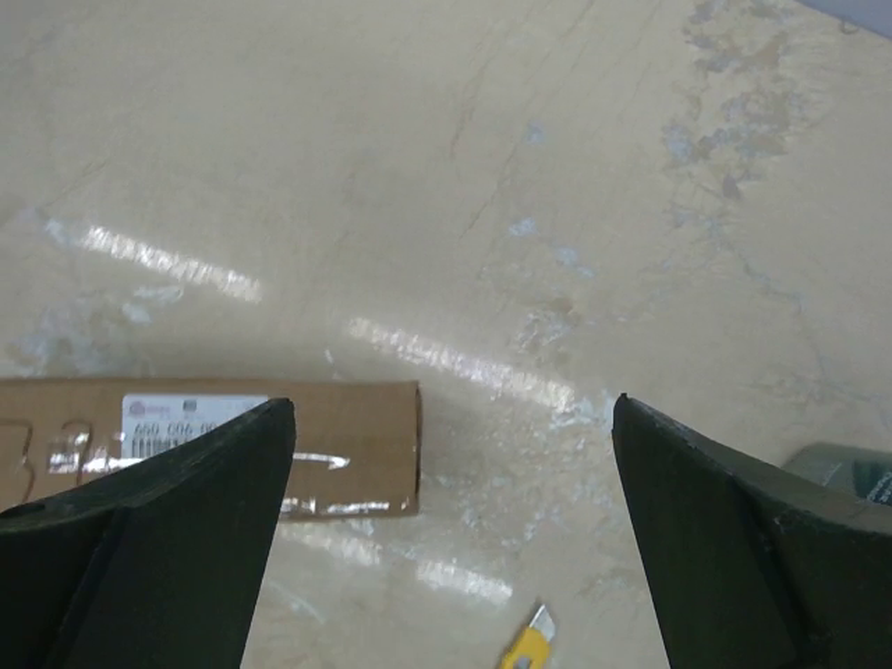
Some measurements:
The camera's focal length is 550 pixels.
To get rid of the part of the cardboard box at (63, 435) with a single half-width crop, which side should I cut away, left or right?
left

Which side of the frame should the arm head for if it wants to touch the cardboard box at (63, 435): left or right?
left

